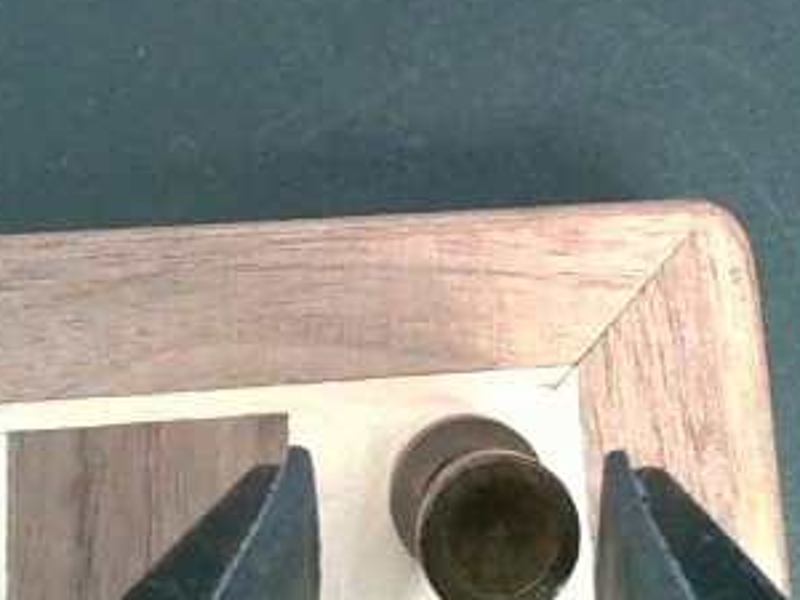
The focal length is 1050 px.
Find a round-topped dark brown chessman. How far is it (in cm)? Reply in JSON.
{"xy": [484, 513], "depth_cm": 8.7}
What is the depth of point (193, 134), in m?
0.14
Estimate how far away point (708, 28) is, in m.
0.15
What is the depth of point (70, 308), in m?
0.12
